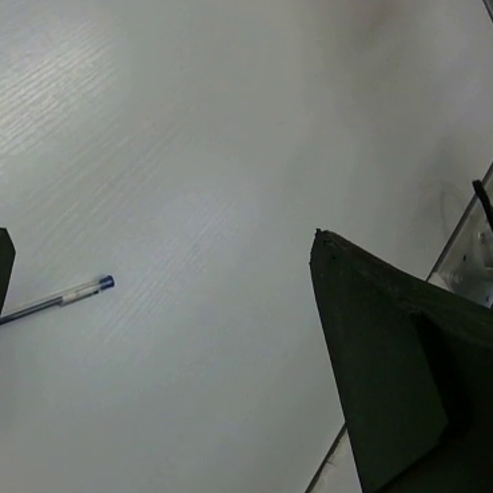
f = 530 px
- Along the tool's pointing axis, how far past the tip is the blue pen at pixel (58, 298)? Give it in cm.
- 6.6 cm
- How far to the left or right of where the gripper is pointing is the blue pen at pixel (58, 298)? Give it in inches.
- left by 2.6 in
